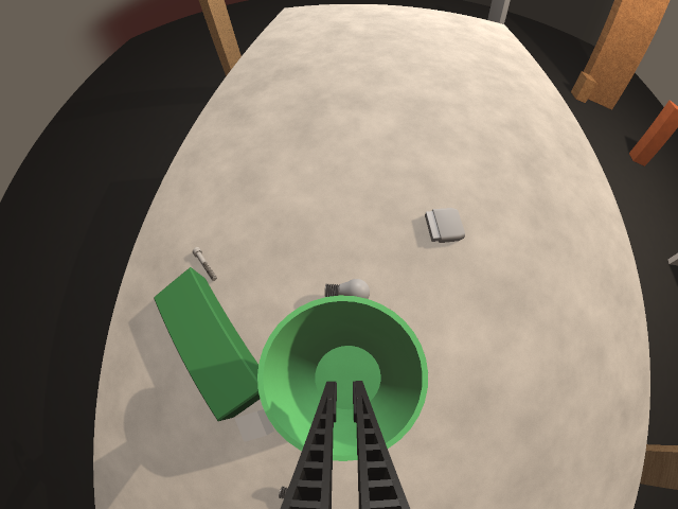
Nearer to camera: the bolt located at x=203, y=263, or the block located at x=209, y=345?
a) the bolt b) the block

b

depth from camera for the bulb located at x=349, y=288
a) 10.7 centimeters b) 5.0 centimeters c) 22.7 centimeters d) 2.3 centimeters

c

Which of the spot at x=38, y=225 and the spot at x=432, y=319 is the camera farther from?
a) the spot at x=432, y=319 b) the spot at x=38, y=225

b

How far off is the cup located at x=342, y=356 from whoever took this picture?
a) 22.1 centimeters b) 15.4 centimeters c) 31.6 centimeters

a

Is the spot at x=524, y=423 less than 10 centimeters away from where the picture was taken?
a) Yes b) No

b

